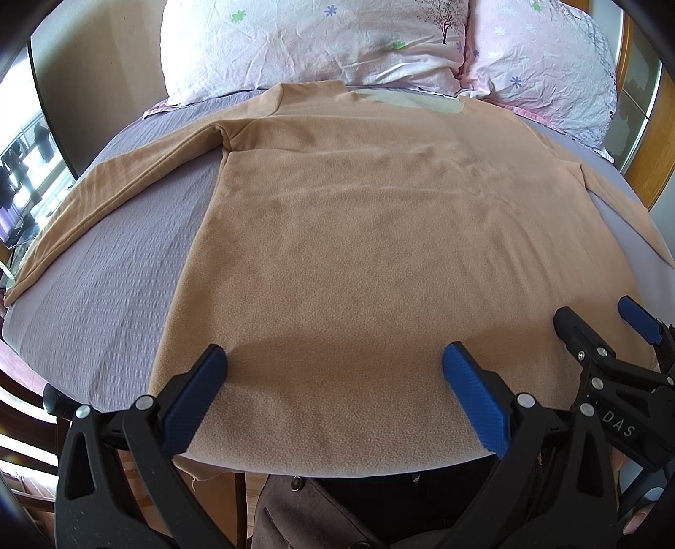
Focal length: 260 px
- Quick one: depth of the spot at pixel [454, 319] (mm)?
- around 122 mm
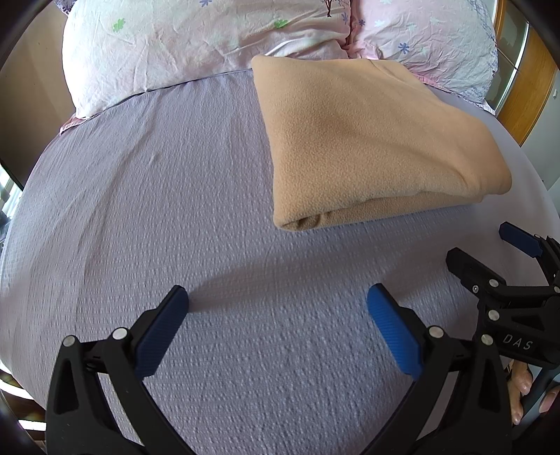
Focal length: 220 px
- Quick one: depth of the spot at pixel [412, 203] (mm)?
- around 114 mm
